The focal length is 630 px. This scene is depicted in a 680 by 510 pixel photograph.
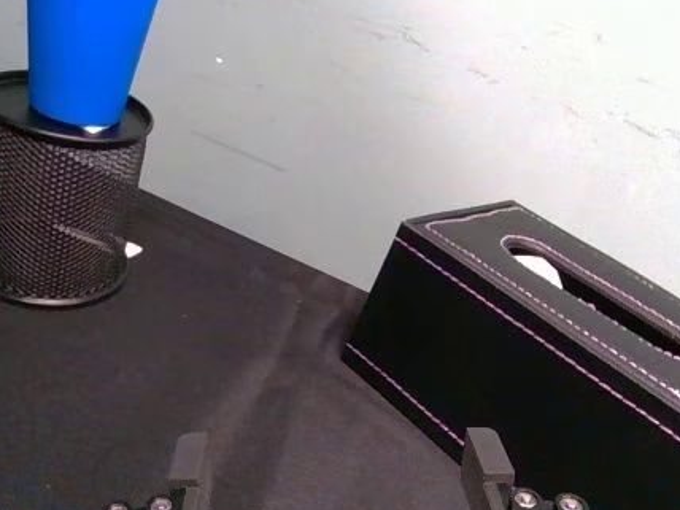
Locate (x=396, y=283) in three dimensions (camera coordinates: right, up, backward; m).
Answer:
(0.029, -0.015, -0.332)

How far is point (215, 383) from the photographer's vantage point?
31.1 cm

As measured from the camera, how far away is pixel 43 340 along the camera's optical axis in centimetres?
29.3

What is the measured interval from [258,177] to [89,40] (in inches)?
18.29

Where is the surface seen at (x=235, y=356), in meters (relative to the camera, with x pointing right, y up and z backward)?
(-0.056, -0.055, -0.335)

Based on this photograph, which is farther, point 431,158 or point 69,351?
point 431,158

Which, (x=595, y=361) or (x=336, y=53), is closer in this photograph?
(x=595, y=361)

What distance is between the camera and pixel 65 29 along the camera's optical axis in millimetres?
259

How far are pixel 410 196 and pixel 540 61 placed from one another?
0.604 ft

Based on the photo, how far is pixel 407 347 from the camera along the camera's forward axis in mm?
336

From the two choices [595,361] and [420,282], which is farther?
[420,282]

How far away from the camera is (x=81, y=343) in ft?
0.988

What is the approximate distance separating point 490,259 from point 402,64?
0.368 m

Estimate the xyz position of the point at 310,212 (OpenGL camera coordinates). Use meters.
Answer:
(-0.035, 0.050, -0.726)

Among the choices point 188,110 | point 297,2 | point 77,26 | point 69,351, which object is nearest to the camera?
point 77,26

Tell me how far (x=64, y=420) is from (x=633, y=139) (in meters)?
0.548

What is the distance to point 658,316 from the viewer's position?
344mm

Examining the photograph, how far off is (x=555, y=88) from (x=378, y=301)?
1.199ft

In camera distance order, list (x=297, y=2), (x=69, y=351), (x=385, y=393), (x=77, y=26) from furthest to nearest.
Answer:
1. (x=297, y=2)
2. (x=385, y=393)
3. (x=69, y=351)
4. (x=77, y=26)

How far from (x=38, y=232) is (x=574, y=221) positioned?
0.521m

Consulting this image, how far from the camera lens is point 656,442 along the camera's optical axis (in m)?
0.263

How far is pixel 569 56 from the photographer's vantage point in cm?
58.8

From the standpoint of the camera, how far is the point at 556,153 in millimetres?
625
